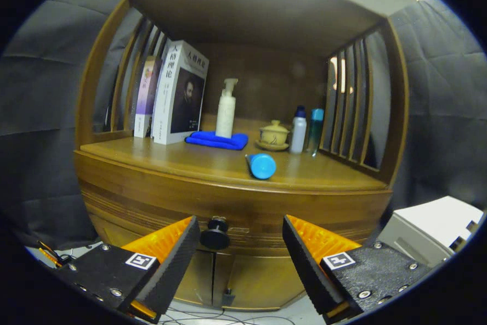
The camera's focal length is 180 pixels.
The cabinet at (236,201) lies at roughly 20.6 cm from the camera.
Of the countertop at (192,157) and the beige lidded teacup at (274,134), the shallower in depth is the countertop.
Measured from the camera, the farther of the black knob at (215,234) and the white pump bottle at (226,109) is the white pump bottle.
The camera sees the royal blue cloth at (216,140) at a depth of 41.6 cm.
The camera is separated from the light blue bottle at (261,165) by 22.4 cm.
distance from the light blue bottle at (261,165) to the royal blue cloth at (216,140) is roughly 21.2 cm
